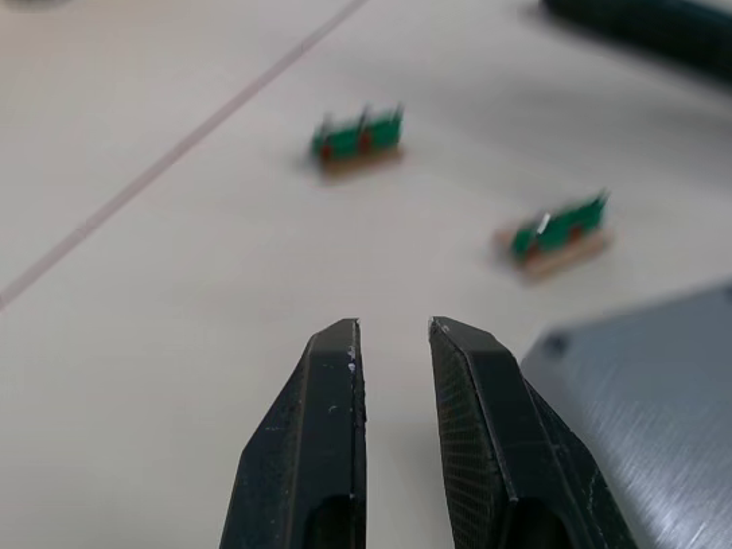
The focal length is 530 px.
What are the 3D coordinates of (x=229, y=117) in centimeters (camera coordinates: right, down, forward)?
(-7.3, -8.4, 28.3)

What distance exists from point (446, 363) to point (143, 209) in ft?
0.642

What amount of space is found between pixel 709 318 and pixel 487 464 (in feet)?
0.446

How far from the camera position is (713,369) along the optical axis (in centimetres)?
15.4

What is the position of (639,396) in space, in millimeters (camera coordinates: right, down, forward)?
(76, 34, 147)

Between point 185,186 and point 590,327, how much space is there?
0.186m

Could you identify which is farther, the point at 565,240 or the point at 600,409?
the point at 565,240

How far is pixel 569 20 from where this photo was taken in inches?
14.33

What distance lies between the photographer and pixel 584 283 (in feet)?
0.754

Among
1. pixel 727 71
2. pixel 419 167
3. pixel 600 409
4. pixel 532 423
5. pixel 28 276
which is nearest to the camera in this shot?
pixel 532 423

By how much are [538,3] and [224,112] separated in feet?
0.817

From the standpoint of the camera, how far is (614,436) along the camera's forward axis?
0.139 metres

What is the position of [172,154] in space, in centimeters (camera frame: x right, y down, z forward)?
(-9.7, -6.0, 26.2)

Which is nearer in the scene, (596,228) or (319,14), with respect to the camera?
(596,228)

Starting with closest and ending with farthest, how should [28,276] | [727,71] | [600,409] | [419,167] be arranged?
[600,409] → [28,276] → [419,167] → [727,71]

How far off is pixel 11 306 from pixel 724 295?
25.5cm

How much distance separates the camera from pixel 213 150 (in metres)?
0.266

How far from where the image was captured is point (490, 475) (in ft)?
0.201

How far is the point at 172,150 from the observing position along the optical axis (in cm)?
26.4

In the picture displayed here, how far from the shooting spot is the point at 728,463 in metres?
0.139

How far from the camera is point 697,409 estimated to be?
147 millimetres

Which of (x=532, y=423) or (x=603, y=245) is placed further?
(x=603, y=245)
